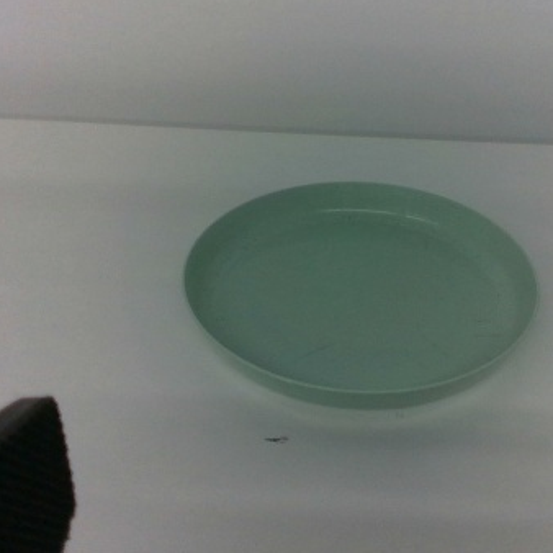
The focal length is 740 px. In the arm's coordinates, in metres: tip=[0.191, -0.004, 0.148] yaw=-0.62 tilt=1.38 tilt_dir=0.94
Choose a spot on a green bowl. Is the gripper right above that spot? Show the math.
Green bowl: at (360, 288)
Where the gripper would land: below the image
Error right in the image ~ 0.018 m
Error up in the image ~ 0.264 m
Image right, in the arm's axes = (cos(yaw), sin(yaw)) = (cos(-0.62), sin(-0.62)) = (0.814, -0.581)
Image up, in the arm's axes = (-sin(yaw), cos(yaw)) = (0.581, 0.814)
Move = error right * image right + error up * image up = 0.018 * (0.814, -0.581) + 0.264 * (0.581, 0.814) = (0.168, 0.204) m
Goal = tip + move = (0.191, -0.004) + (0.168, 0.204) = (0.359, 0.200) m
Distance to move = sqrt(0.168**2 + 0.204**2) = 0.264 m
Lined up (within 0.02 m)? 0.264 >= 0.02, so no
